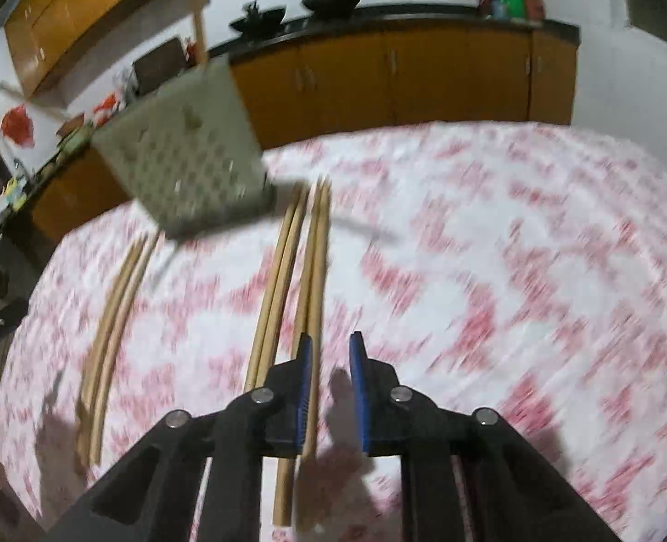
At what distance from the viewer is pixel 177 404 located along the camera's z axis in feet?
0.483

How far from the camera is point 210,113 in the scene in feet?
0.550

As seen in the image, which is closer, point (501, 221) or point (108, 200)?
point (501, 221)

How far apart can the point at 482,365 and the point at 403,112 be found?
136.6 cm

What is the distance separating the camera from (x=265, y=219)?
24.6 cm

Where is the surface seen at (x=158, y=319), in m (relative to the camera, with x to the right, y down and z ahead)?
(-0.143, 0.039, 0.196)

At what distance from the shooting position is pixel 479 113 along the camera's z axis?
1150 mm

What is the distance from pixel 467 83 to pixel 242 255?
1.411m

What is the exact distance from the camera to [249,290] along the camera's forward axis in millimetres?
196

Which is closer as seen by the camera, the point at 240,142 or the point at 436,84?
the point at 240,142

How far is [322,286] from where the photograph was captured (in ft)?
0.606

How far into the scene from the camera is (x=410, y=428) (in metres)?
0.065

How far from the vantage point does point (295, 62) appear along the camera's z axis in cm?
99.0

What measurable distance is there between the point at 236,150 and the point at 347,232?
0.110 m

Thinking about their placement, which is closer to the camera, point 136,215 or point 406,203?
point 406,203

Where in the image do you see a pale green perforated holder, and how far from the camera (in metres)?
(186,157), 0.193 metres

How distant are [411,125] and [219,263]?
1.342m

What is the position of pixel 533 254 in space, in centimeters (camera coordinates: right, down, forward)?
(14.2, -1.2, 16.4)
